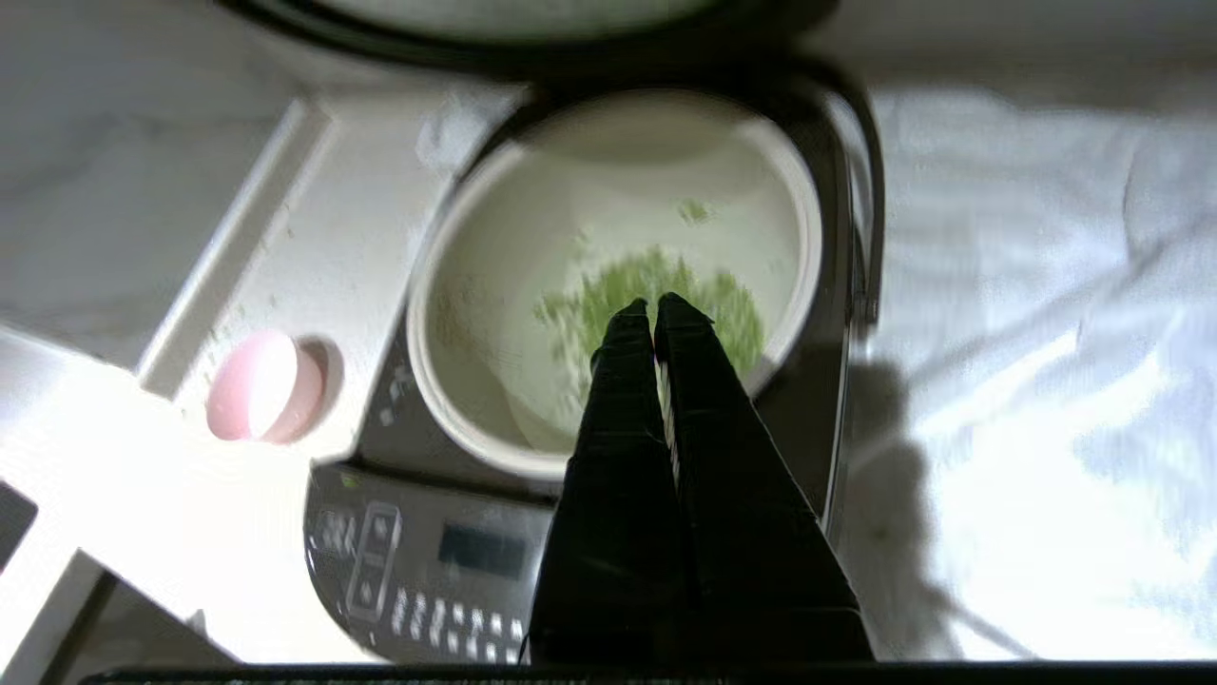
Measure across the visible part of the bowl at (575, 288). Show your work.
True span: about 23.2 cm
Edges: (411, 358), (813, 187)
Span in pixels = sqrt((813 - 411)^2 + (358 - 187)^2) = 437 px
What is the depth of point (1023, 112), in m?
0.409
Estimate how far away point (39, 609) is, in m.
0.635
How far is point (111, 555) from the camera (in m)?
0.638
